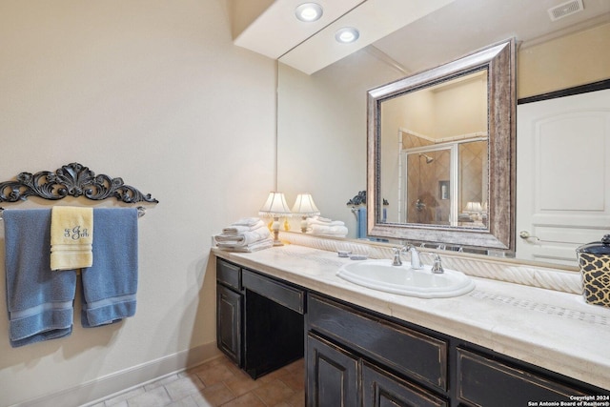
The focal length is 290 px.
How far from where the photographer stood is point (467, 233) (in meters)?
1.40

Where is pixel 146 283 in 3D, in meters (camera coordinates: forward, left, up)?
(1.87, 1.02, -0.52)

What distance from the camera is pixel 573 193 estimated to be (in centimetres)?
112

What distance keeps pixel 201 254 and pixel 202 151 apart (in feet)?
2.48

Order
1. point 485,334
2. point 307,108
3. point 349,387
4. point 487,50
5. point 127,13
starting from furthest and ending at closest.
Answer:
1. point 307,108
2. point 127,13
3. point 487,50
4. point 349,387
5. point 485,334

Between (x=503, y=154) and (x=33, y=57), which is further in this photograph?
(x=33, y=57)

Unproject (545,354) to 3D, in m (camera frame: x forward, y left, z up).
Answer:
(0.68, -0.57, -0.35)

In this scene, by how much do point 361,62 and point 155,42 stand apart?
4.50ft

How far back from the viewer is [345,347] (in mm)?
1175

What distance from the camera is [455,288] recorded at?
107 centimetres

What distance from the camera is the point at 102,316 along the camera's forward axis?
63.6 inches

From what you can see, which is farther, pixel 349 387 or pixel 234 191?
pixel 234 191

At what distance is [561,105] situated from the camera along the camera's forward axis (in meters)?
1.16

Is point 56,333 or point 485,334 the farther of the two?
point 56,333

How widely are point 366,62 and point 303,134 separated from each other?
733mm

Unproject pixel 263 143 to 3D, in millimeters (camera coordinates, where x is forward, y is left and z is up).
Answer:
(2438, 349, 506)

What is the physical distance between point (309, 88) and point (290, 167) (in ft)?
2.18

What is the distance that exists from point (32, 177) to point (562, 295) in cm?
245

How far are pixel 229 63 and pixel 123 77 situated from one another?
0.77 metres

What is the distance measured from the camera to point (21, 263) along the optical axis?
56.4 inches

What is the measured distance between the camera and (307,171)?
236cm

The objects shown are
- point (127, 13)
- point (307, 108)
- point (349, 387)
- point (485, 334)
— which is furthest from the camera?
point (307, 108)

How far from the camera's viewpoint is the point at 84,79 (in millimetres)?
1656
